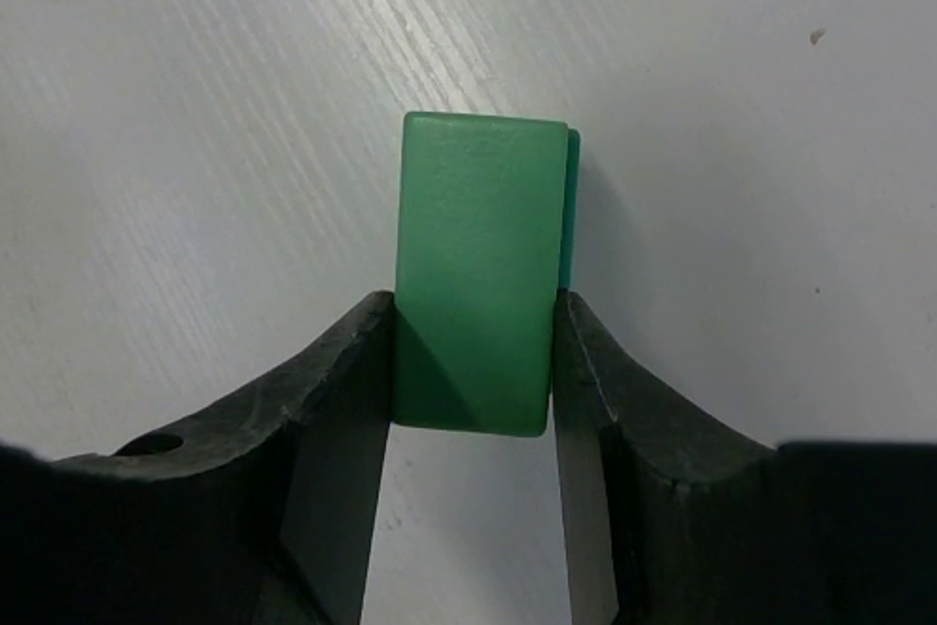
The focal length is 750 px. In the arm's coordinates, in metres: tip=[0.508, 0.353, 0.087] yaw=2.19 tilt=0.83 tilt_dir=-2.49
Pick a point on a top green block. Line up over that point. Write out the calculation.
Top green block: at (477, 218)
Spot straight below the gripper: (472, 307)
Error right in the picture ~ 0.002 m
Error up in the picture ~ 0.018 m
Picture right, in the arm's axes = (cos(yaw), sin(yaw)) = (cos(2.19), sin(2.19)) = (-0.580, 0.814)
Picture up, in the arm's axes = (-sin(yaw), cos(yaw)) = (-0.814, -0.580)
Move = error right * picture right + error up * picture up = 0.002 * (-0.580, 0.814) + 0.018 * (-0.814, -0.580) = (-0.016, -0.009) m
New position = tip + move = (0.508, 0.353) + (-0.016, -0.009) = (0.492, 0.344) m
Distance to move = sqrt((-0.016)**2 + (-0.009)**2) = 0.018 m
Lined up before the move (within 0.02 m)? 0.018 < 0.02, so yes
